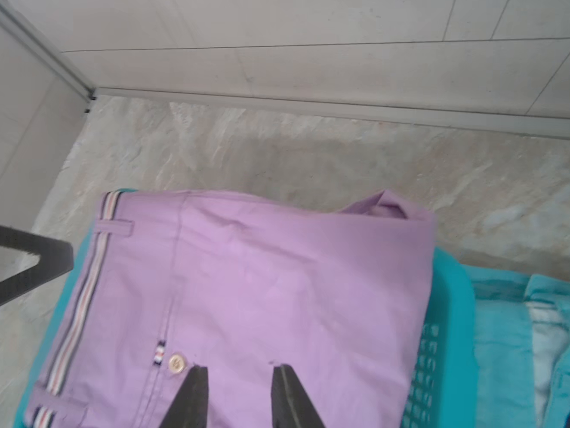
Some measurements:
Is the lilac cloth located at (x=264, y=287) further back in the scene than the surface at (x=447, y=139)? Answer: no
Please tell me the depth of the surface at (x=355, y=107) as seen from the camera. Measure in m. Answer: ~0.390 metres
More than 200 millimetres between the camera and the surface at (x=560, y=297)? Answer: yes
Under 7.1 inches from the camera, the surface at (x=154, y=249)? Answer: no
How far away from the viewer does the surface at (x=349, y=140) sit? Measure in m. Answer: ~0.390 metres
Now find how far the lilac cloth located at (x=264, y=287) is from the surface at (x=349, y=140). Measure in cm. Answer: ~23.3 centimetres
